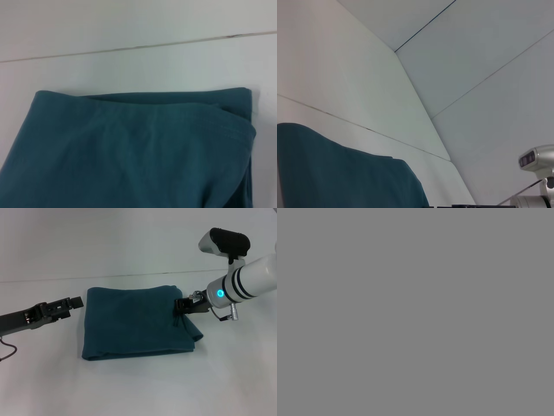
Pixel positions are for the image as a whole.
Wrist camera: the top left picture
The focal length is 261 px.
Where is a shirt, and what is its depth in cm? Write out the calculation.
Pixel: (130, 156)
Edges: (12, 147), (252, 147)
Span in pixels = 252 - 12 = 240 px
Physical span ≈ 23.4 cm
Distance = focal length × physical span / span in pixels = 261 × 23.4 / 240 = 25.4 cm
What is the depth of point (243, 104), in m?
0.241
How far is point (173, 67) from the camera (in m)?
0.296
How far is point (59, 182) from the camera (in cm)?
23.7
